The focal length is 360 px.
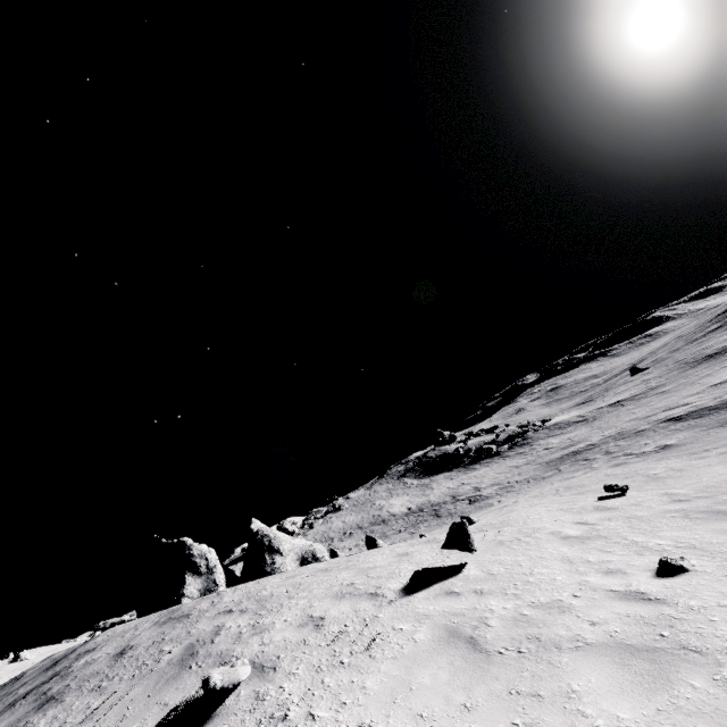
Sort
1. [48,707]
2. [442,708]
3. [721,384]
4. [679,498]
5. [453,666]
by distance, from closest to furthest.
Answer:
[442,708], [453,666], [48,707], [679,498], [721,384]

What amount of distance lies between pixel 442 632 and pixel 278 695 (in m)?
1.96

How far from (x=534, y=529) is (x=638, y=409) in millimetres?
25013

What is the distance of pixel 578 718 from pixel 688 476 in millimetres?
9479

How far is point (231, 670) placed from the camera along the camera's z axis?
4.09m

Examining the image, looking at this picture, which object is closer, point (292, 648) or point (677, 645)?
point (677, 645)

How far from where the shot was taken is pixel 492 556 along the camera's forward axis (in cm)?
682

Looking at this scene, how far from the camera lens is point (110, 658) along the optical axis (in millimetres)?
6715

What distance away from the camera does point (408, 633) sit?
4.57 m

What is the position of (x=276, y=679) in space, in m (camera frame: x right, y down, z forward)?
(-1.00, 3.63, 4.17)

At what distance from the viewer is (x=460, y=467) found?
3841 cm

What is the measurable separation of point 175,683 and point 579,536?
277 inches

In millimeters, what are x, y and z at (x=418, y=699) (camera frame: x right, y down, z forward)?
(506, 3081, 3336)

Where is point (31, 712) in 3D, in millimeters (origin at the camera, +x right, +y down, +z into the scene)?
(-5117, 5379, 5598)

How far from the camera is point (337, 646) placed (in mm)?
4617

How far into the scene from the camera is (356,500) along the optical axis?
132 feet

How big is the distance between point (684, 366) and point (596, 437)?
825 inches

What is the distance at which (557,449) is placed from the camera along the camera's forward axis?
27297mm

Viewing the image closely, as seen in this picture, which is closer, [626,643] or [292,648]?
[626,643]

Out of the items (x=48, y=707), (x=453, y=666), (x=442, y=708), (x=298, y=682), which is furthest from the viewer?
(x=48, y=707)

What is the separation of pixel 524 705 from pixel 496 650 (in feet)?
2.91

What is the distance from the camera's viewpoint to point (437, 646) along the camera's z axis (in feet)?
13.5

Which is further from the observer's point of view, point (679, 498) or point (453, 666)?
point (679, 498)
